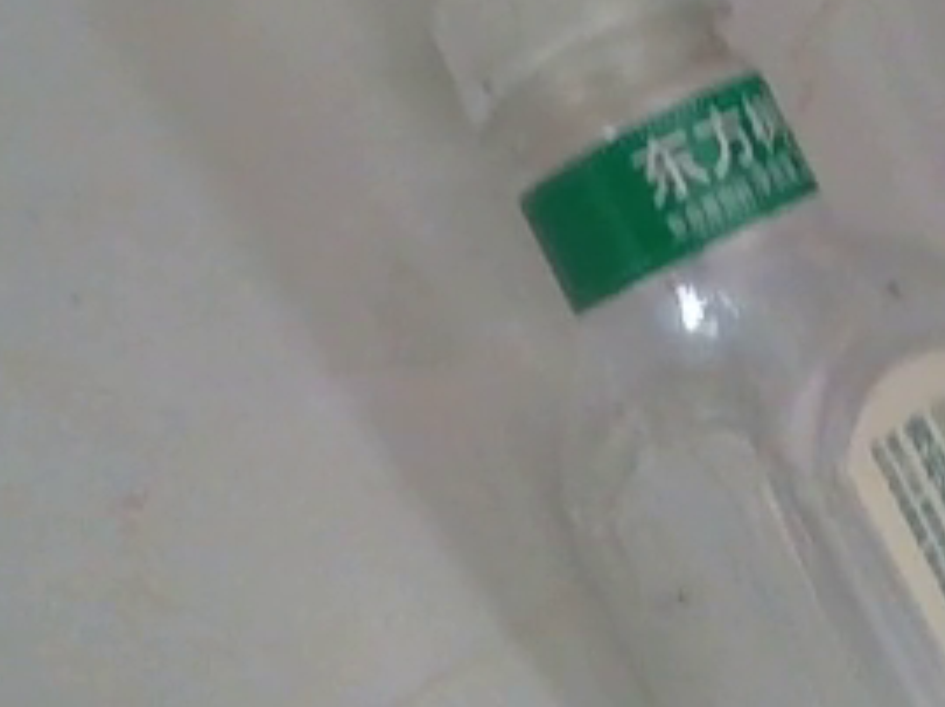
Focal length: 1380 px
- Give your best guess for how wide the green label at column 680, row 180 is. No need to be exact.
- 0.02 metres
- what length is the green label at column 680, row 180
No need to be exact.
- 0.04 metres
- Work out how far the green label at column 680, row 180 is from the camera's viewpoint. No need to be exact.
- 0.18 metres
